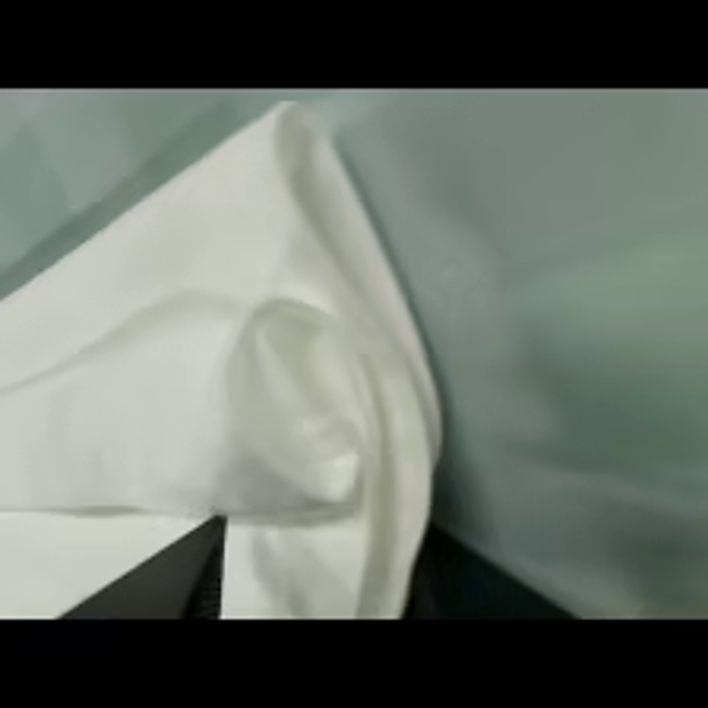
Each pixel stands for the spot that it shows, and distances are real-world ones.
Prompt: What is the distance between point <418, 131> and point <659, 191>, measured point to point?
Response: about 4.3 centimeters

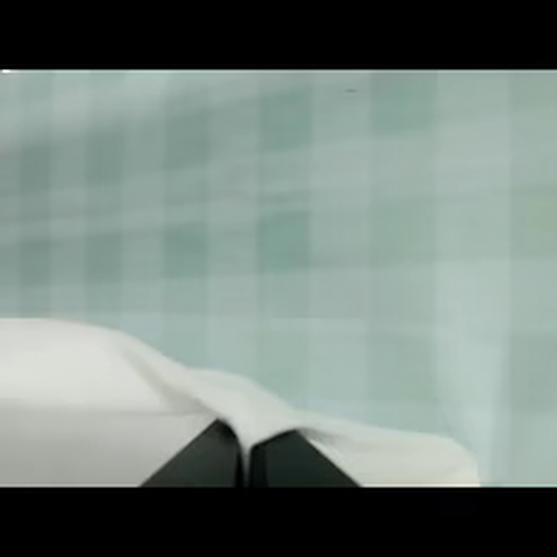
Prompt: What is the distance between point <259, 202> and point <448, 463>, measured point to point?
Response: about 20.7 centimeters

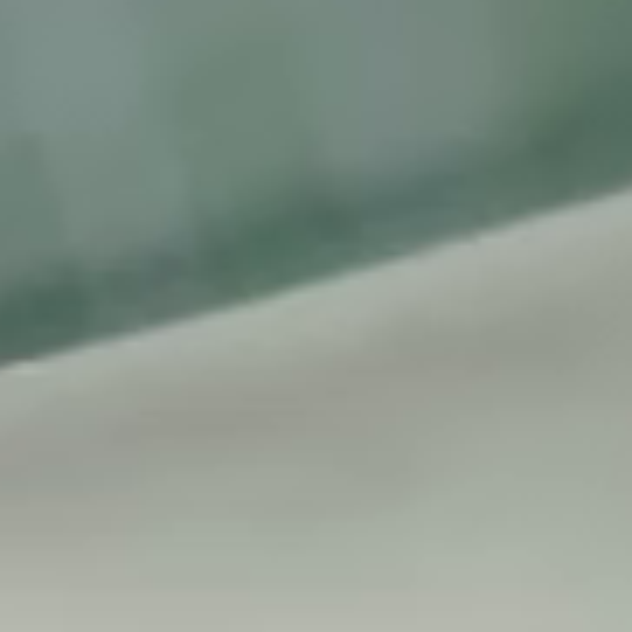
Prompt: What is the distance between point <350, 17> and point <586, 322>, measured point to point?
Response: about 6.4 centimeters

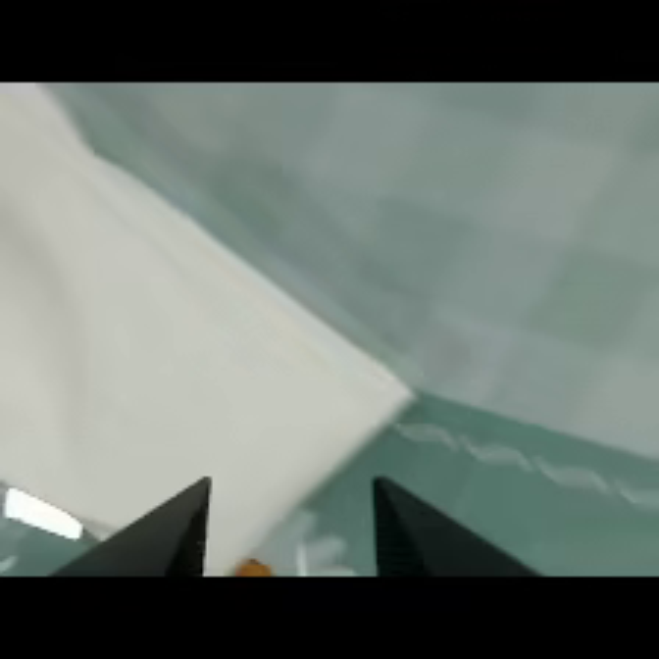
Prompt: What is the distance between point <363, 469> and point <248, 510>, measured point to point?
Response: about 6.5 centimeters

